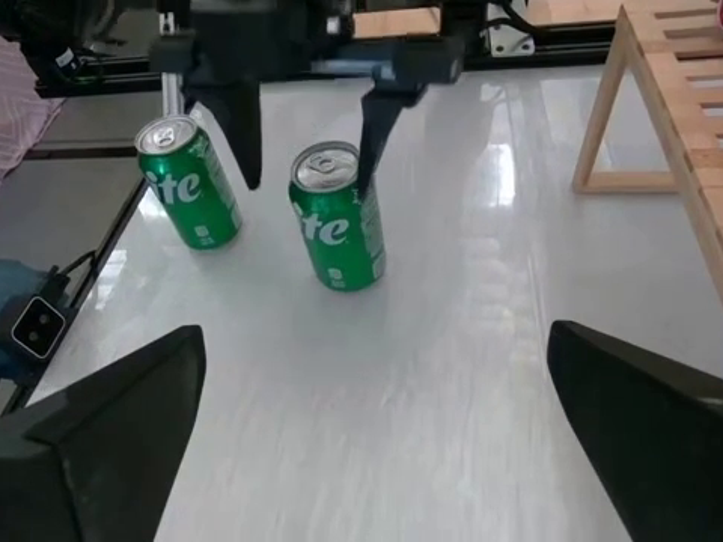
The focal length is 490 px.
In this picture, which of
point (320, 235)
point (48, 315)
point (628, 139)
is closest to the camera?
point (320, 235)

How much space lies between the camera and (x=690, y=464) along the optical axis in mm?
74

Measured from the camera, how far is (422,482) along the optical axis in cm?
33.7

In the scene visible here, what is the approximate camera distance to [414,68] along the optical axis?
25.9 cm

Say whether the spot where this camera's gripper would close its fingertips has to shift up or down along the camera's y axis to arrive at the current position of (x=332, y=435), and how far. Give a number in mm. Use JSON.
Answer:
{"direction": "down", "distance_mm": 104}

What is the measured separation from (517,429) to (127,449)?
32.8cm

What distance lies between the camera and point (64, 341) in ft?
1.464

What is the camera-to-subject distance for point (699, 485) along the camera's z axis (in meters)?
0.072

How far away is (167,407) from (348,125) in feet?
1.863

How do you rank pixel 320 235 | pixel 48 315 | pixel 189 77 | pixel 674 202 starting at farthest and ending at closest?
1. pixel 674 202
2. pixel 48 315
3. pixel 320 235
4. pixel 189 77

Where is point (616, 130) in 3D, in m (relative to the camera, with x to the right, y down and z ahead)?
(0.274, -0.152, 0.546)

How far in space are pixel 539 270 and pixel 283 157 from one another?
32.1 centimetres

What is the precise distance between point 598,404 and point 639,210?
444mm

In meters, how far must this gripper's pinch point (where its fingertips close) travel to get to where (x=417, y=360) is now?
0.295

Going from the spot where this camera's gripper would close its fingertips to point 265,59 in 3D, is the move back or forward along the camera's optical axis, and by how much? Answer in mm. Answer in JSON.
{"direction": "forward", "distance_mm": 139}

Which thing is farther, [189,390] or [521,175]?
[521,175]

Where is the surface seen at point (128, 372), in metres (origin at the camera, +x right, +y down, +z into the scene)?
(-0.039, 0.017, 0.079)

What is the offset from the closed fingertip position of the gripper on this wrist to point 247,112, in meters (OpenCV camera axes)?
(-0.074, -0.118, 0.193)

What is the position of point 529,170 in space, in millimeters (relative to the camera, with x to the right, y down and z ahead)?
(174, -104, 524)

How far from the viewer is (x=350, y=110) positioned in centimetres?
63.6

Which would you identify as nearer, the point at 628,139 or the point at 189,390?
the point at 189,390

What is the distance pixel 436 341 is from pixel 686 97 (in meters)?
0.232

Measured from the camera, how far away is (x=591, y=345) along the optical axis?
0.312ft

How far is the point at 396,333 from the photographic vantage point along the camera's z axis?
1.363 feet

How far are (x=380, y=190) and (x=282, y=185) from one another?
113 millimetres

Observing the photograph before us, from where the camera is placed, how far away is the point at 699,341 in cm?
38.4

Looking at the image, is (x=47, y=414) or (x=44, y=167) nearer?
(x=47, y=414)
